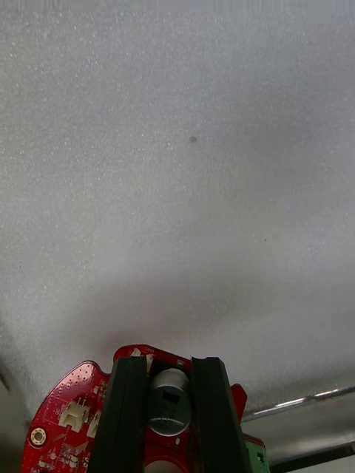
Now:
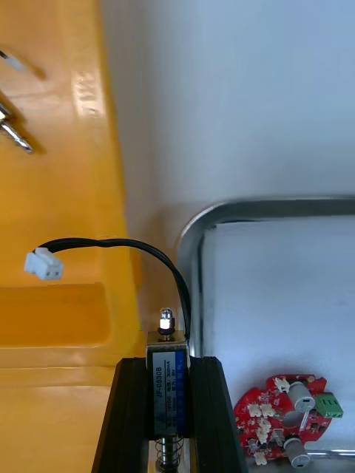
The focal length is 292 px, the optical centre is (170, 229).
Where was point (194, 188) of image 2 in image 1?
out of view
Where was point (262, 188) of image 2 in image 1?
out of view
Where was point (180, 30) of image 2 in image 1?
out of view
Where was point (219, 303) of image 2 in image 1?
out of view
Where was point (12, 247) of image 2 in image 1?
out of view
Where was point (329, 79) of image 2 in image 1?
out of view
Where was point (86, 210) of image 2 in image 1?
out of view
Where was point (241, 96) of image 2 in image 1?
out of view
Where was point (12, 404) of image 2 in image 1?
out of view
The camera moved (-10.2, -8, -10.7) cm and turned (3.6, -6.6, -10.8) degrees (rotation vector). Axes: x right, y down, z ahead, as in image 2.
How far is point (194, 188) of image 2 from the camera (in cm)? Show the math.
Same point in image 1: out of view, so can't triangulate
Depth ≈ 19.8 cm
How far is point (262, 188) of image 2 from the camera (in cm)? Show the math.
Same point in image 1: out of view, so can't triangulate
Depth ≈ 19.7 cm
